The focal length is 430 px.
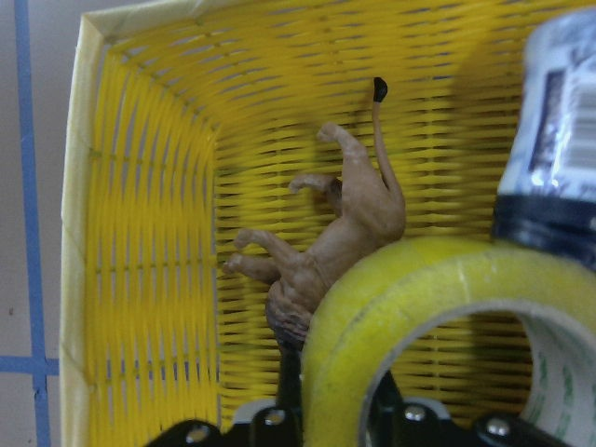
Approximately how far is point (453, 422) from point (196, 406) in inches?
5.31

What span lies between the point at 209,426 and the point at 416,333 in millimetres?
59

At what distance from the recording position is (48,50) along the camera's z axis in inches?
9.95

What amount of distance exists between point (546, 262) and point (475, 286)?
0.022 metres

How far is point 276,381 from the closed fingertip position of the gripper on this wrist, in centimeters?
5.4

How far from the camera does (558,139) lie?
0.424ft

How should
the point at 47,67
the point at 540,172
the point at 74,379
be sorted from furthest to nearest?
the point at 47,67 → the point at 74,379 → the point at 540,172

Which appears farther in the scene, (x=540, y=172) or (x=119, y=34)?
(x=119, y=34)

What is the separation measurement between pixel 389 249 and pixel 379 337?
3.3 centimetres

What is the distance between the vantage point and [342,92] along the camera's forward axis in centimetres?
19.6

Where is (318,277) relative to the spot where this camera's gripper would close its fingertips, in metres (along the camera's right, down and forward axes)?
(-0.004, -0.036, 0.014)

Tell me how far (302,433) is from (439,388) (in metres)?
0.101

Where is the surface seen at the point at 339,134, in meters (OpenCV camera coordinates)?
(0.016, -0.037, 0.180)

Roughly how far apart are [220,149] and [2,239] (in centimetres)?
15.7

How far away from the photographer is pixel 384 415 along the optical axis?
0.363 feet

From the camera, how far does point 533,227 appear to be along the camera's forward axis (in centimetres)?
13.0

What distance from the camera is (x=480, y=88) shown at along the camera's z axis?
0.183m

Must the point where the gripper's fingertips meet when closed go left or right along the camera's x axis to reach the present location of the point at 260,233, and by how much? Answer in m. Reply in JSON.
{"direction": "left", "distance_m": 0.028}

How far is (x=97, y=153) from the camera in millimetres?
176

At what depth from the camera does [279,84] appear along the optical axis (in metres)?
0.195

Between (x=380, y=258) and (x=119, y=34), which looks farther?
(x=119, y=34)

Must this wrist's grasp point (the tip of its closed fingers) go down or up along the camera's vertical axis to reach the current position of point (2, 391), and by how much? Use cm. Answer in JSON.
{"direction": "down", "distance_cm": 4.5}

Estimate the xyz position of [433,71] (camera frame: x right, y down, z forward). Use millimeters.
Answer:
(56, -64, 183)

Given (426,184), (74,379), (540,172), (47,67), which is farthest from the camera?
(47,67)

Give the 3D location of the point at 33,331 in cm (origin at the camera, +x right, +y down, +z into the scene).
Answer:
(-15.8, 6.4, 25.6)

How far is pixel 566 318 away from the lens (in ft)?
0.395

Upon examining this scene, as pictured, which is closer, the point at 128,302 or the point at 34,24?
the point at 128,302
